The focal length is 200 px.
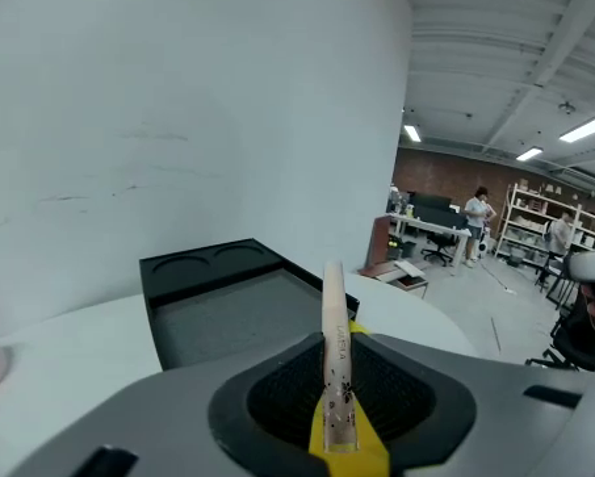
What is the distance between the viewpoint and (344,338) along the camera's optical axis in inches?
4.10

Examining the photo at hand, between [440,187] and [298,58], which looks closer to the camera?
[298,58]

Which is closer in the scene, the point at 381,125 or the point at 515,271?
the point at 381,125

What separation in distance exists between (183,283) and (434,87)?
11.973 feet

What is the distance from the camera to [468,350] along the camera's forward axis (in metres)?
0.219

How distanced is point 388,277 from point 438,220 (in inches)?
95.50

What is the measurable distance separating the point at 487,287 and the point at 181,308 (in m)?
3.815

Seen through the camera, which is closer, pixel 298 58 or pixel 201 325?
pixel 201 325

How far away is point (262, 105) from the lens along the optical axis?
1.382 feet

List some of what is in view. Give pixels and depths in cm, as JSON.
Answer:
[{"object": "tube", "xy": [336, 338], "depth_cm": 10.5}, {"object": "box", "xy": [223, 304], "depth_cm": 23.3}]

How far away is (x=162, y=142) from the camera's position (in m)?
0.302

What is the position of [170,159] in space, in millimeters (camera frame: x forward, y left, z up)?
(323, 232, 137)

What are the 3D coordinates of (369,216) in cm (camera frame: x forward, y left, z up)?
(120.6, -45.9, 14.4)

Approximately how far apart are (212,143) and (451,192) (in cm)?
581.5

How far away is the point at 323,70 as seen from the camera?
1.698ft

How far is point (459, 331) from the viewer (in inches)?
10.20

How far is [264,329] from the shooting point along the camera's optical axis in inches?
7.88

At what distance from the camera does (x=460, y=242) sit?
276.7cm
